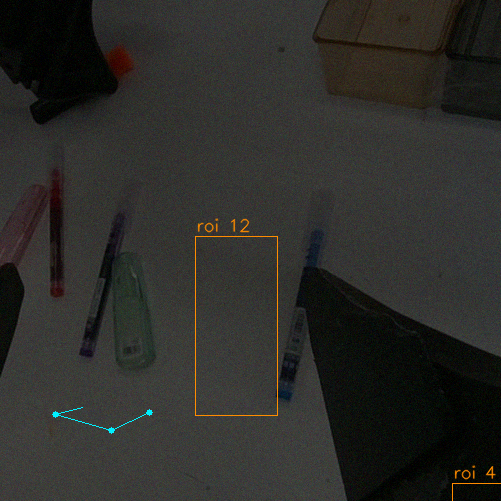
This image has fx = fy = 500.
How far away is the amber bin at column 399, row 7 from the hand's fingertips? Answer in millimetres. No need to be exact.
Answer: approx. 348 millimeters
